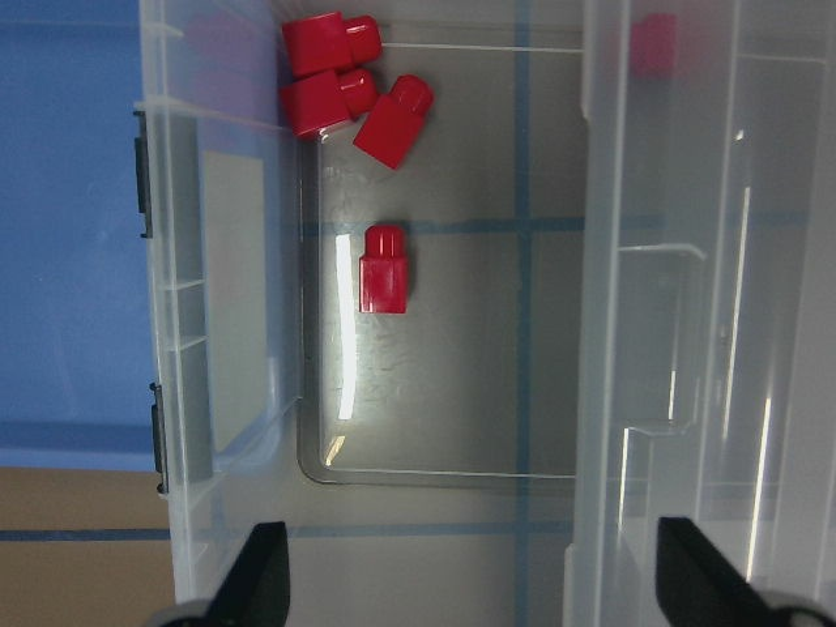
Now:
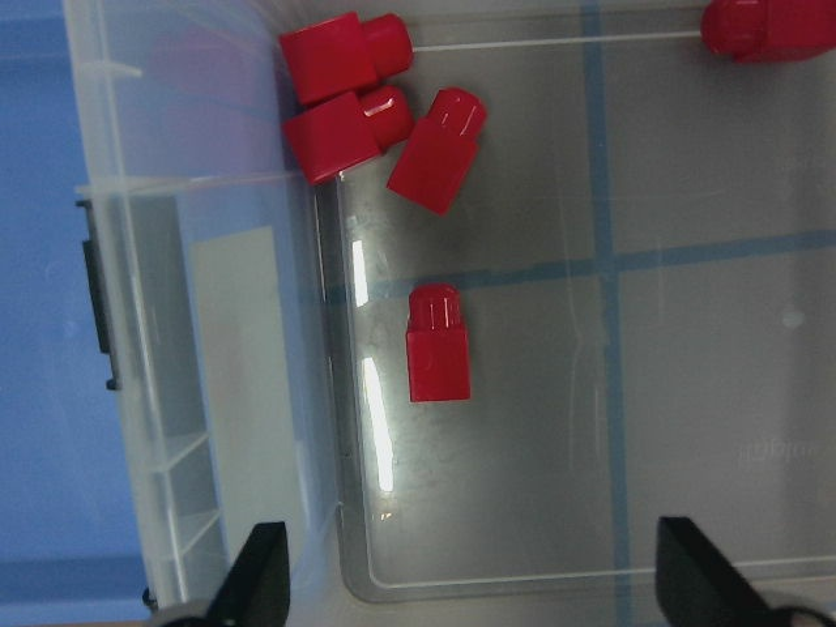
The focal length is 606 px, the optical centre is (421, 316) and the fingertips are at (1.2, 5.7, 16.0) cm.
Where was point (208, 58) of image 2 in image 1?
[227, 33]
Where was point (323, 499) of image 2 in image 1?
[286, 390]
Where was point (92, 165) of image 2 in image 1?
[147, 86]
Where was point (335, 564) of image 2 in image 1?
[292, 447]
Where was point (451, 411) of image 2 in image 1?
[394, 329]
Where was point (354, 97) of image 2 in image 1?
[334, 74]
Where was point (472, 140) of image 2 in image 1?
[421, 116]
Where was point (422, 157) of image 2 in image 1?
[382, 124]
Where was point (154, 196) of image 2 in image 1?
[185, 115]
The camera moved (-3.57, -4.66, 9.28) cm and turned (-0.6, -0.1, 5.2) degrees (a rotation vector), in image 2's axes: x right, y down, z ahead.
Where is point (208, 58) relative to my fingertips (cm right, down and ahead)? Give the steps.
In image 1: (227, 33)
Lens distortion: small
Without the rotation = (227, 33) rotated by (0.6, 0.1, -5.2) degrees = (202, 44)
Disparity in y = 44 - 58 = -14 px
Pixels from centre = 44 - 316 = -272 px
Depth = (focal length · move down - pixels from centre · move ahead) / disparity = (606 · (-4.66) - (-272) · 9.28) / (-14) = (-2823.96 - (-2524.16)) / (-14) = -299.8 / (-14) = 21.4 cm
Right of the camera = (x - centre x) · depth / focal length = (208 - 421) · 21.4 / 606 = -7.5 cm
Down from the camera = (y - centre y) · depth / focal length = (58 - 316) · 21.4 / 606 = -9.1 cm
Offset = (right, down, depth) - fingertips = (-7.5, -9.1, 21.4) - (1.2, 5.7, 16.0) = (-8.7, -14.8, 5.4) cm
Between the fingers? no
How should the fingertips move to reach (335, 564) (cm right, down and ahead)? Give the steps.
In image 1: (292, 447)
Lens distortion: small
Without the rotation = (292, 447) rotated by (0.6, 0.1, -5.2) degrees = (305, 451)
Disparity in y = 451 - 564 = -113 px
Pixels from centre = 451 - 316 = 135 px
Depth = (focal length · move down - pixels from centre · move ahead) / disparity = (606 · (-4.66) - 135 · 9.28) / (-113) = (-2823.96 - 1252.8) / (-113) = -4076.76 / (-113) = 36.1 cm
Right of the camera = (x - centre x) · depth / focal length = (335 - 421) · 36.1 / 606 = -5.1 cm
Down from the camera = (y - centre y) · depth / focal length = (564 - 316) · 36.1 / 606 = 14.8 cm
Offset = (right, down, depth) - fingertips = (-5.1, 14.8, 36.1) - (1.2, 5.7, 16.0) = (-6.3, 9.1, 20.1) cm
Between the fingers? no
